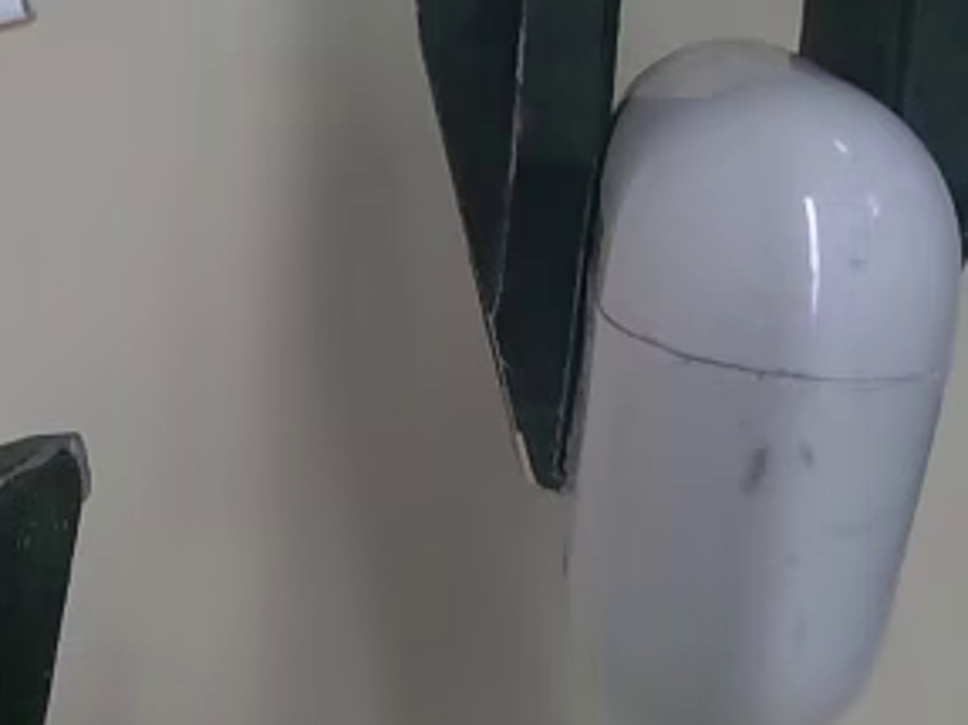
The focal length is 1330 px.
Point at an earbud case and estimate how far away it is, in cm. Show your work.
Position in the image: (767, 423)
Opposite edges: (582, 385), (934, 425)
Apparent span = √((934 − 582)² + (425 − 385)²) = 354 px
True span ≈ 2.3 cm
Depth = focal length × true span / apparent span = 1330 × 2.3 / 354 = 8.6 cm
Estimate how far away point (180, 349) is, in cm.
22.9
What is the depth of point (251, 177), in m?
0.254
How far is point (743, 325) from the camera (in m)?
0.080
